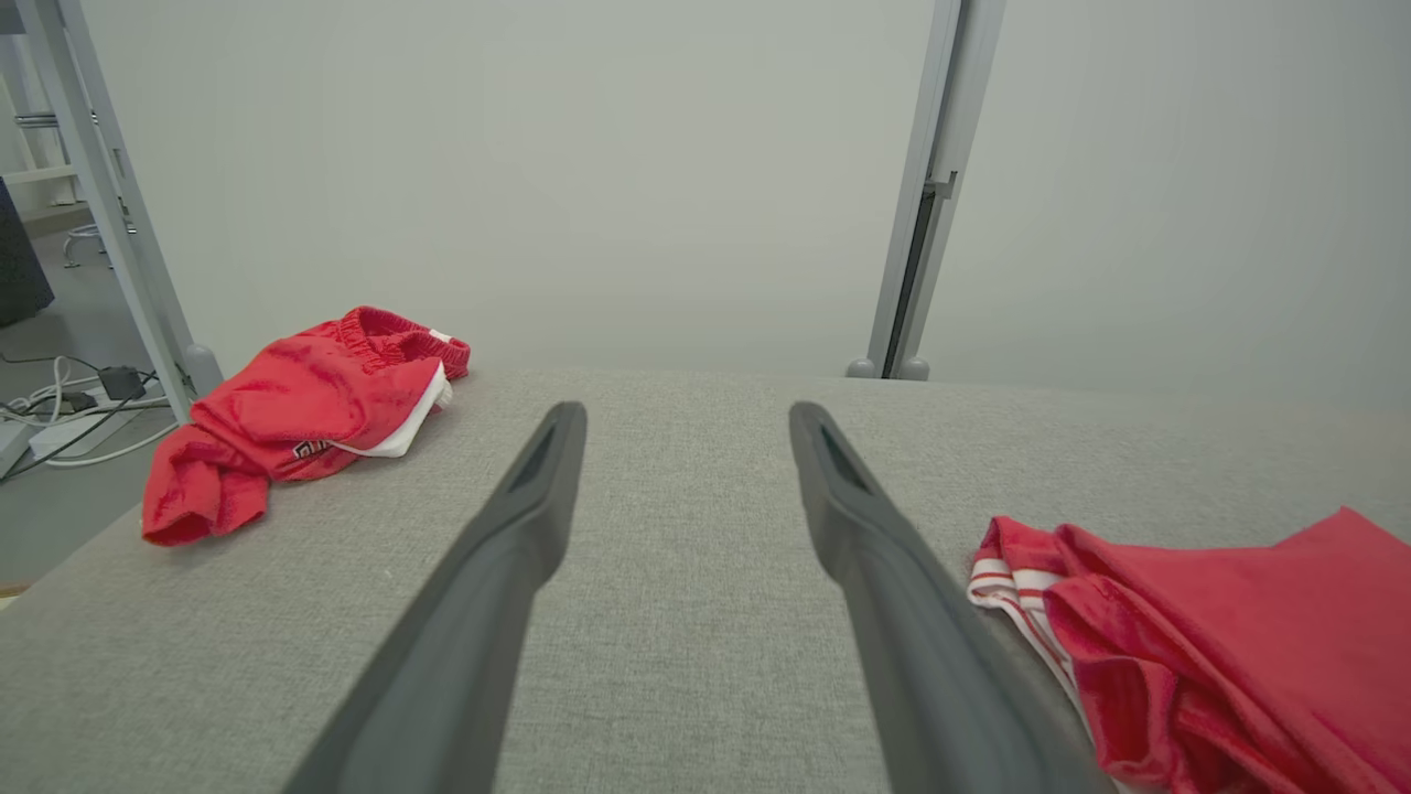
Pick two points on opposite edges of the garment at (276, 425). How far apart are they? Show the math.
True size: about 22.5 cm
Edges: (147, 483), (463, 342)
Size in the image = sqrt((463 - 147)^2 + (483 - 342)^2) = 346 px
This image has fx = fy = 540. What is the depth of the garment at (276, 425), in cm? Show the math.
Distance from the camera = focal length * true size / size in the image = 540 * 22.5 / 346 = 35.1 cm
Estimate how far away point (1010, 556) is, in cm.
23.5
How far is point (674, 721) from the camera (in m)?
0.194
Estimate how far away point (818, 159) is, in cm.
66.5
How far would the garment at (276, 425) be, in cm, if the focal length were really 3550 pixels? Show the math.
Distance from the camera = focal length * true size / size in the image = 3550 * 22.5 / 346 = 230.9 cm
